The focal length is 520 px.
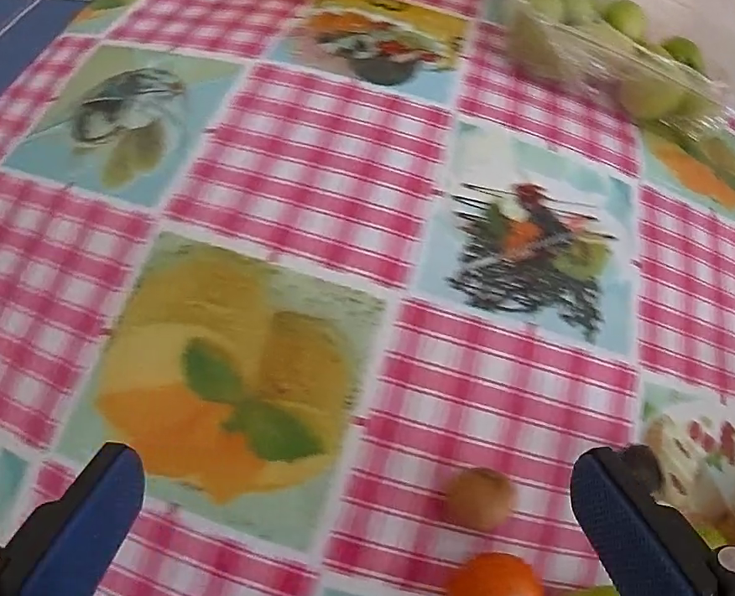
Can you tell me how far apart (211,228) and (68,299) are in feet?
0.256

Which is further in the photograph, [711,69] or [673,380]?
[711,69]

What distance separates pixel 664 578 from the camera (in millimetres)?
66

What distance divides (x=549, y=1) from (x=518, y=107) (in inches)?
3.72

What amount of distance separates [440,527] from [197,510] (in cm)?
9.7

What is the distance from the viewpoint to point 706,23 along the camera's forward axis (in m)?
0.342

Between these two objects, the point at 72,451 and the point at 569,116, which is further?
the point at 569,116

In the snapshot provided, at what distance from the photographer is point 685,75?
0.880 ft

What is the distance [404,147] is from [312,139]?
0.166 feet

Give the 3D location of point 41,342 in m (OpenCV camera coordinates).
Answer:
(-0.150, 0.021, 0.203)

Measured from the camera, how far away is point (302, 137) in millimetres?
270

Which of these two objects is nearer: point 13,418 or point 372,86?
point 13,418

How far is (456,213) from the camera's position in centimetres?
25.9

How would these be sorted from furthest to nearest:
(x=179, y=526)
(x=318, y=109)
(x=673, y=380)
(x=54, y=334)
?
(x=318, y=109) > (x=673, y=380) > (x=54, y=334) > (x=179, y=526)

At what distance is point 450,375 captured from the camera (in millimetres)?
221

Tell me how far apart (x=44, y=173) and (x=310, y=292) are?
6.65 inches

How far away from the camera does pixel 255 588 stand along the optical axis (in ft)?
0.564

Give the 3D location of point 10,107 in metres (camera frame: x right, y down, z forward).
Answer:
(-0.235, -0.126, 0.263)

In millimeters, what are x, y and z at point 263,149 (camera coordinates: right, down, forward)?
(-55, -79, 264)

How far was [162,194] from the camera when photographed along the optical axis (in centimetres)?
24.4

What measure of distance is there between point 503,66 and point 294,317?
23.1 centimetres

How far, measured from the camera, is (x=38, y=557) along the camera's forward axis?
6.2cm

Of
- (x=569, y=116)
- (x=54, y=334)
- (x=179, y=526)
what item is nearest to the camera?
(x=179, y=526)
